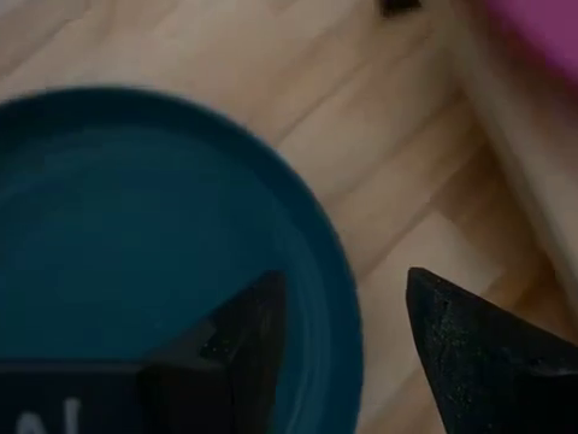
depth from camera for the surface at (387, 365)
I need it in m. About 0.153 m.
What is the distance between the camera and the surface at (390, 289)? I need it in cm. About 15.7 cm.
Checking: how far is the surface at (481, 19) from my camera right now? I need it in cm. Somewhere near 13.7 cm.
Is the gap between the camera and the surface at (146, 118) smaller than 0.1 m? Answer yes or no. No.
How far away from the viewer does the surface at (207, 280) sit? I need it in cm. Maybe 15.8 cm.
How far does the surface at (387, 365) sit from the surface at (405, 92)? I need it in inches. About 4.7 in.
